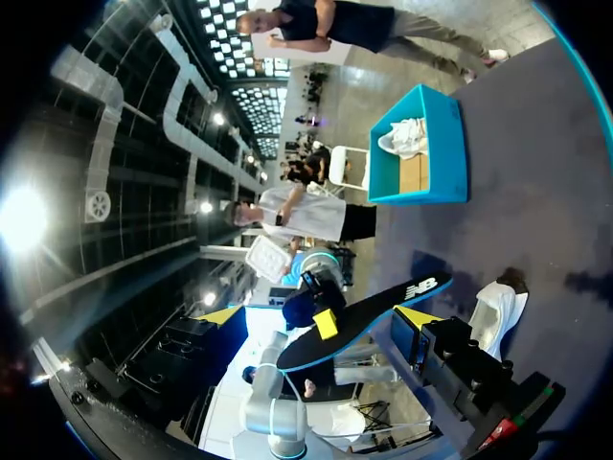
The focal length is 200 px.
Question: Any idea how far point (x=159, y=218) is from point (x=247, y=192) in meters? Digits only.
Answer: 3.91

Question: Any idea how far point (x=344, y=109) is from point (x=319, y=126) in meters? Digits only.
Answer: 2.25

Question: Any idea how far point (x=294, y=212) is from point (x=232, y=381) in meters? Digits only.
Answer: 3.33

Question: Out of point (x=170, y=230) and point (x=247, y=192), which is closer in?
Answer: point (x=170, y=230)

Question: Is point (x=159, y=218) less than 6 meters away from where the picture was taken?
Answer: yes

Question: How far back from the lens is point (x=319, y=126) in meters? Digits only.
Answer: 6.29

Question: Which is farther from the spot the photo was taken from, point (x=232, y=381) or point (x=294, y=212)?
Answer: point (x=232, y=381)

